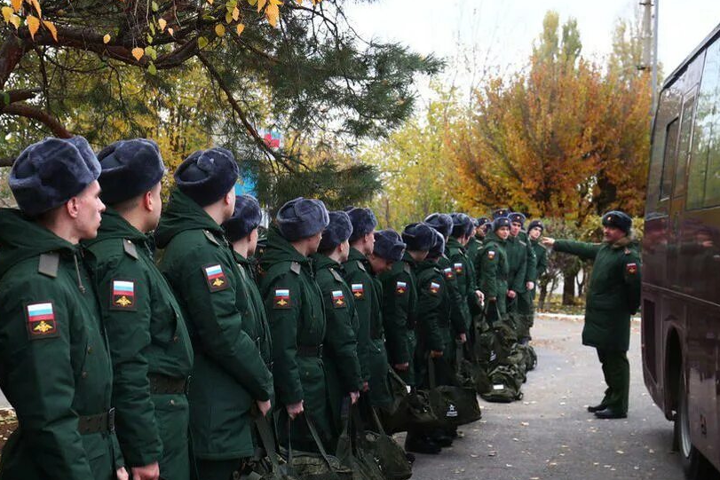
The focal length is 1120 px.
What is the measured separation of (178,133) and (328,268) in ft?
26.9

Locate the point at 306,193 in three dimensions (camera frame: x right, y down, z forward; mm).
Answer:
(-445, -383, 9326)

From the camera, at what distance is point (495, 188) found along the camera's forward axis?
33781 millimetres

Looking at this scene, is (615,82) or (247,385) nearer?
(247,385)

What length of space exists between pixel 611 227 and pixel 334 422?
567cm

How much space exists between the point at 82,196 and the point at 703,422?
4.78 m

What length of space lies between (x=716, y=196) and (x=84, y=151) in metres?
4.46

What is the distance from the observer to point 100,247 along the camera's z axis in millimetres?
4229

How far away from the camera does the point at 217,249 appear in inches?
199

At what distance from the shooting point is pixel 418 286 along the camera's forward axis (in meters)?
9.68

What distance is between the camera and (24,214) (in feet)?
12.4

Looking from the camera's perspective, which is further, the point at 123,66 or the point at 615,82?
the point at 615,82

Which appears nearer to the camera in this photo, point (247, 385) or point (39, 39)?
point (247, 385)

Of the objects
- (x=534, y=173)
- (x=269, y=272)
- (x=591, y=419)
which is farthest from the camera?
(x=534, y=173)

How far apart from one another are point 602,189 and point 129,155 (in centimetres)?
3043

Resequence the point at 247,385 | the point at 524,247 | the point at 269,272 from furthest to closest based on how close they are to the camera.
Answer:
the point at 524,247, the point at 269,272, the point at 247,385

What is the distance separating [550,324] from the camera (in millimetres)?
25975

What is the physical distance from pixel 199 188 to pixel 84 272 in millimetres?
1337

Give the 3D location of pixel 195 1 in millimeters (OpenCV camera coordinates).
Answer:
(-1179, -1709, 8045)

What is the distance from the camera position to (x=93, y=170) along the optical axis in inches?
151

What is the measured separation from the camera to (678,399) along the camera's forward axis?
360 inches

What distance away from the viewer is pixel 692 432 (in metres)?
7.77

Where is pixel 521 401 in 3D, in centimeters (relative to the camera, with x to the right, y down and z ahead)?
(190, 191, 1328)
